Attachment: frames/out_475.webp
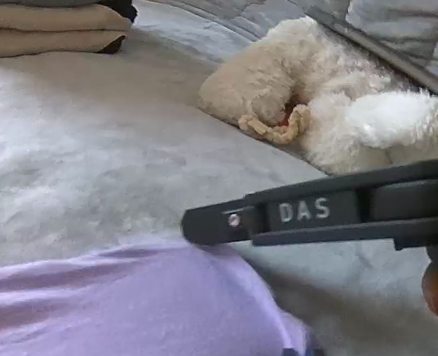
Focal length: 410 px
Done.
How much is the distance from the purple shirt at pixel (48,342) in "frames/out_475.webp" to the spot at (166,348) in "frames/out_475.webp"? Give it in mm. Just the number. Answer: 46
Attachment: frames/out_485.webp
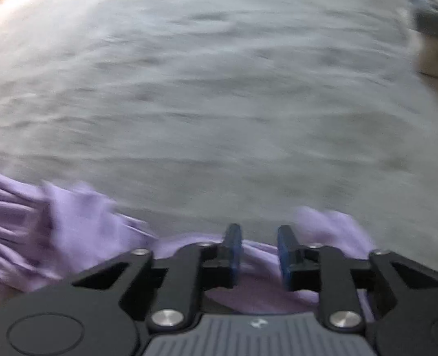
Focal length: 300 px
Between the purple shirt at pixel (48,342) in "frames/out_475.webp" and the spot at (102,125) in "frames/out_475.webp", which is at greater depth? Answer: spot at (102,125) in "frames/out_475.webp"
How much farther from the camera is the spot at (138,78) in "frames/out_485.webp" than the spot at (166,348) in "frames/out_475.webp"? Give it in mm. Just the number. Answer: 234
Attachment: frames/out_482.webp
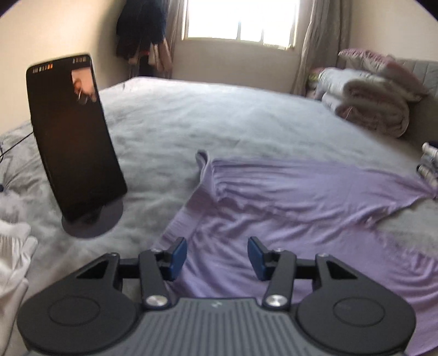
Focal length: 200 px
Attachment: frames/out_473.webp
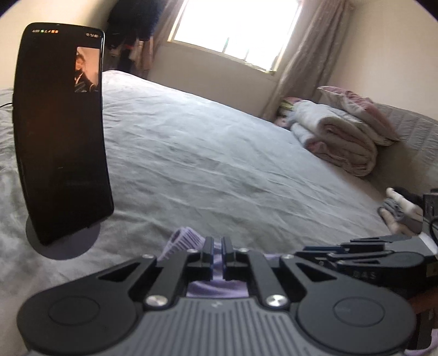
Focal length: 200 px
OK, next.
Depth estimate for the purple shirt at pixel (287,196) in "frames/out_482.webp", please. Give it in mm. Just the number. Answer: 280
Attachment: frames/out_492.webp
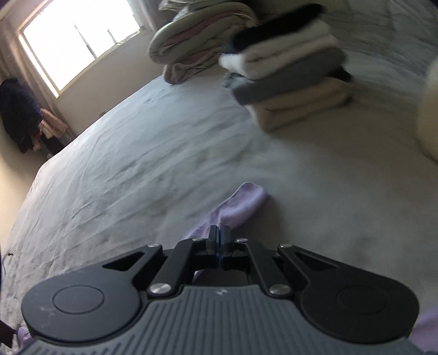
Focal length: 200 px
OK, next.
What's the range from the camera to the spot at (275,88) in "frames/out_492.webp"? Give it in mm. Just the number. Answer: 286
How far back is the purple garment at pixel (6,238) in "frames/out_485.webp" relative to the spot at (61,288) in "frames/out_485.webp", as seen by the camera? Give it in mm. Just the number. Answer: 141
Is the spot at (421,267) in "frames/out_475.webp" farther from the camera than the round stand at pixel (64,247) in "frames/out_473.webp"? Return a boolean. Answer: true
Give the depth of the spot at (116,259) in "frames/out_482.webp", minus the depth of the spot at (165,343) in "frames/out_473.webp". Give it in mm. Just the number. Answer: 48
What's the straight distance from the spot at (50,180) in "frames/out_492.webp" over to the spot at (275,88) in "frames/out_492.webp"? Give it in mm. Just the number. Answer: 1263
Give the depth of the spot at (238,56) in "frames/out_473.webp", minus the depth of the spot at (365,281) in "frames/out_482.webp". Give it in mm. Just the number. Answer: 2161
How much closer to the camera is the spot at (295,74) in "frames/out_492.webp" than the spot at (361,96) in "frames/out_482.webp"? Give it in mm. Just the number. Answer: 536
